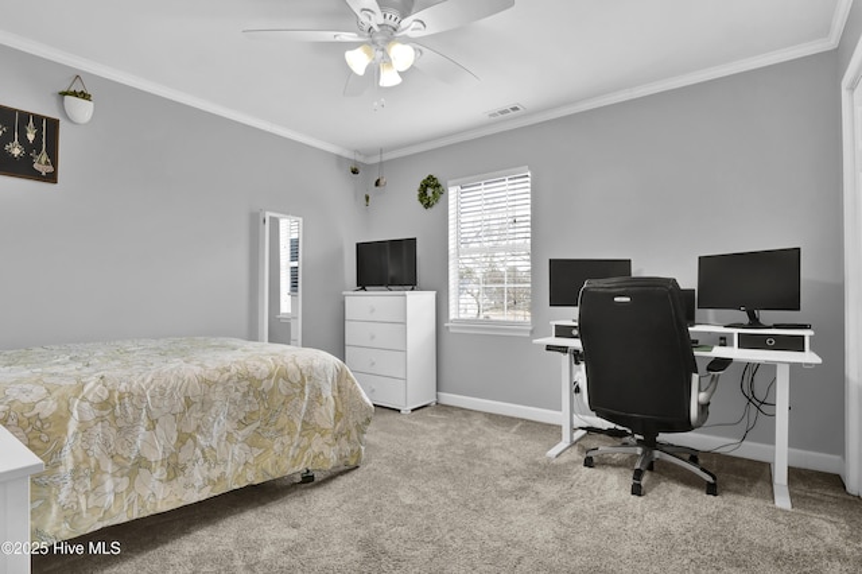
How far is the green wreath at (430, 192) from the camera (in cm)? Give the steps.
Edge pixels: (418, 201), (440, 181)
Actual size ≈ 27.8 cm
Size in the image = √((440 − 418)² + (201 − 181)²) = 30 px
Focal length ≈ 480 px
Depth = focal length × actual size / size in the image = 480 × 27.8 / 30 = 444.8 cm
